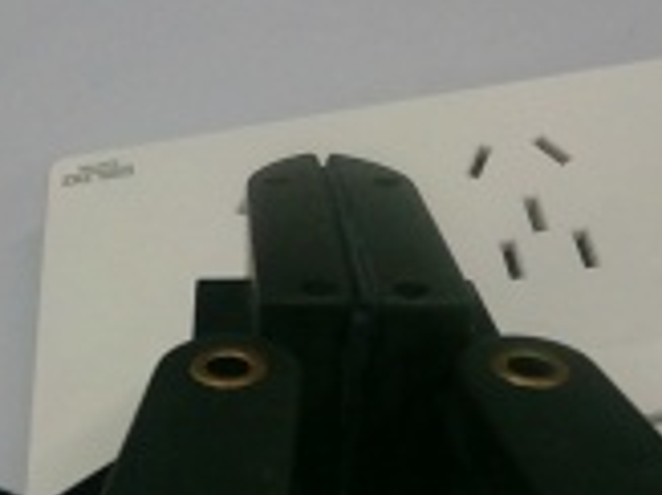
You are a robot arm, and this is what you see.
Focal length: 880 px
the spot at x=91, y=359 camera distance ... 6.3 in
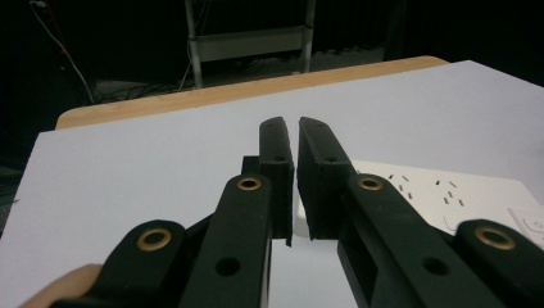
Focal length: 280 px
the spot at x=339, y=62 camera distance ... 106.6 in
